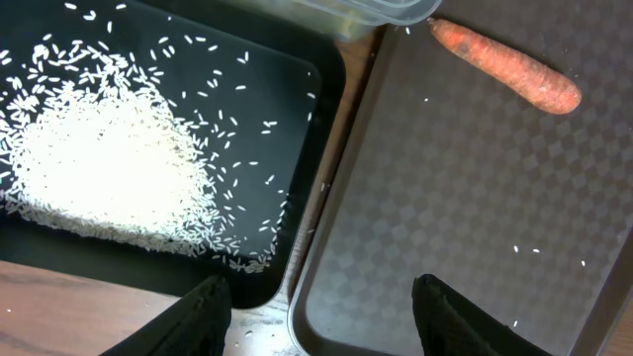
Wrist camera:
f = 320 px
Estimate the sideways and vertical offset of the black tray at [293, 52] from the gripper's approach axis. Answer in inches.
It's 0.7 inches to the left and 2.1 inches up in the gripper's frame.
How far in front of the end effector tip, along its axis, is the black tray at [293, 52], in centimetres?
17.0 centimetres or so.
